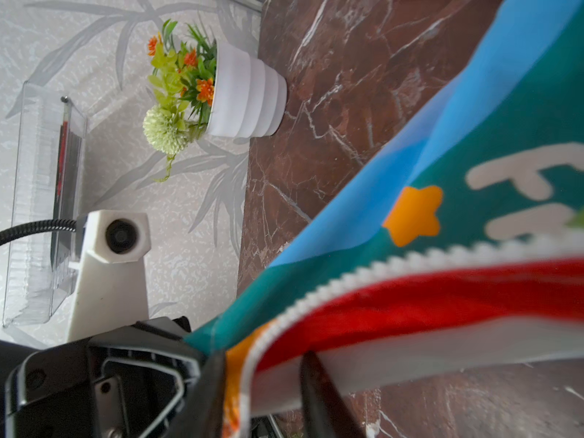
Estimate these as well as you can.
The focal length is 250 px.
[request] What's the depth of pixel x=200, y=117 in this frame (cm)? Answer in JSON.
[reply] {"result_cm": 35.4}
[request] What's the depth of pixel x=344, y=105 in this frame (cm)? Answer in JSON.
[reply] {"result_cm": 27.3}
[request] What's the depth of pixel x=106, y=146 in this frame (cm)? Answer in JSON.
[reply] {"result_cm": 46.1}
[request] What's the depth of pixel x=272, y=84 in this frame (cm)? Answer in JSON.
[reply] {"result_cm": 37.3}
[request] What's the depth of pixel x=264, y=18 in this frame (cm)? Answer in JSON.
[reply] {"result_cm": 52.0}
